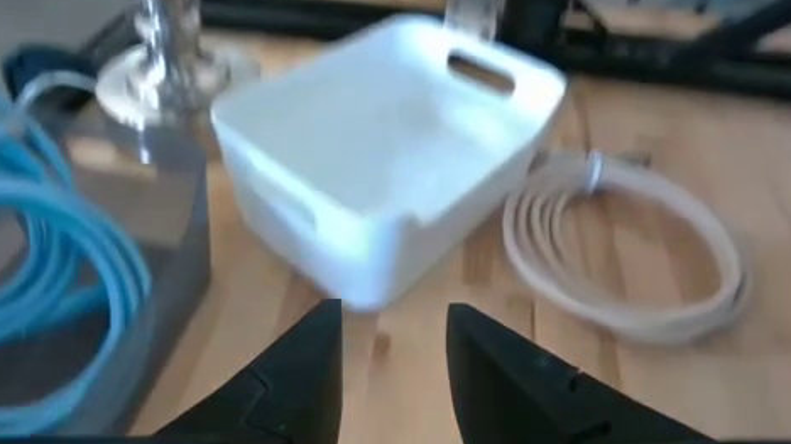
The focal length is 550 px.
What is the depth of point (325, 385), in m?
0.08
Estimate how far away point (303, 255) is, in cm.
31.5
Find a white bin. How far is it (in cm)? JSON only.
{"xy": [377, 147], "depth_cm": 40.7}
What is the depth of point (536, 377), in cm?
7.3
